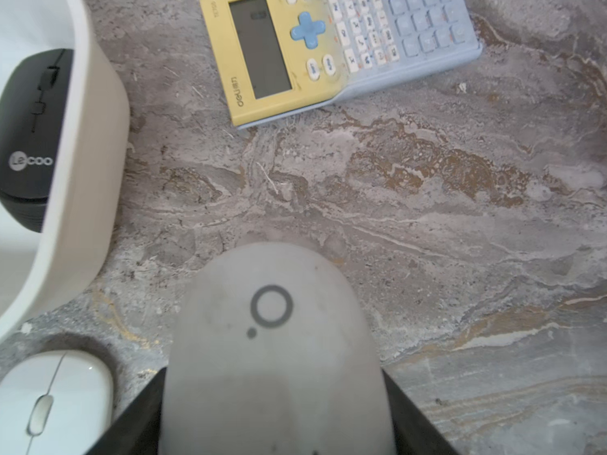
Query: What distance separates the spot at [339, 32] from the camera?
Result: Roughly 6.7 inches from the viewpoint.
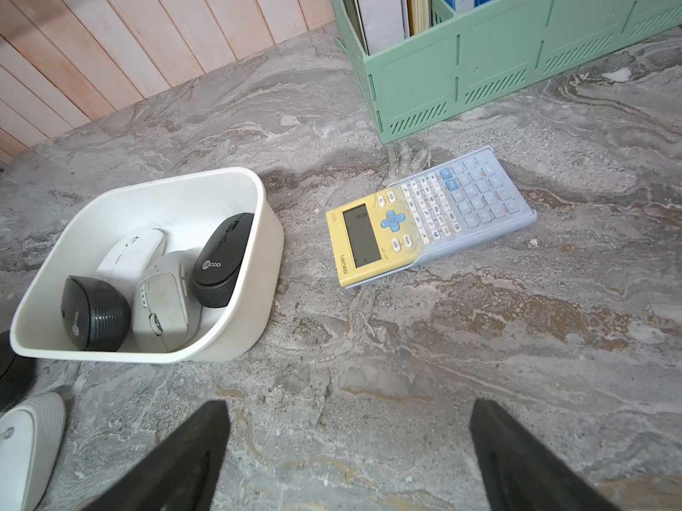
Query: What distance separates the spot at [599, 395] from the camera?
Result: Roughly 6.7 inches from the viewpoint.
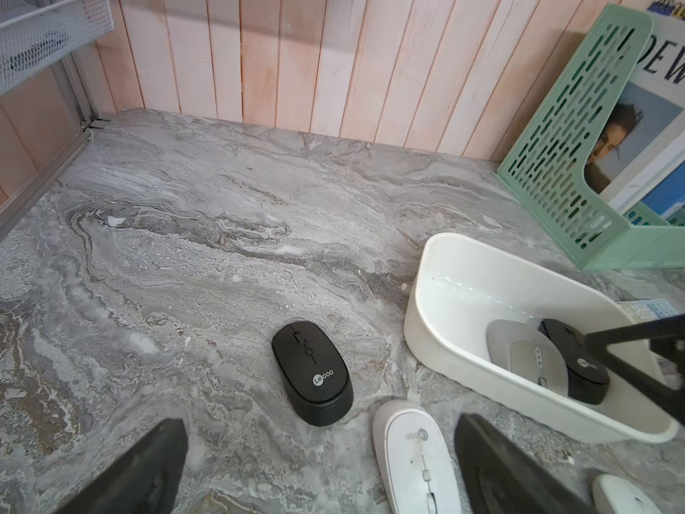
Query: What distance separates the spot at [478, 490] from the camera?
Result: Roughly 3.4 inches from the viewpoint.
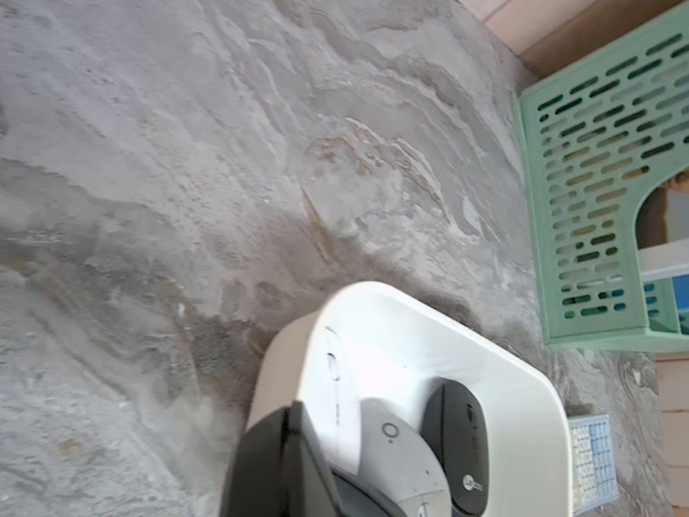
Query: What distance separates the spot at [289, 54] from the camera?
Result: Roughly 12.8 inches from the viewpoint.
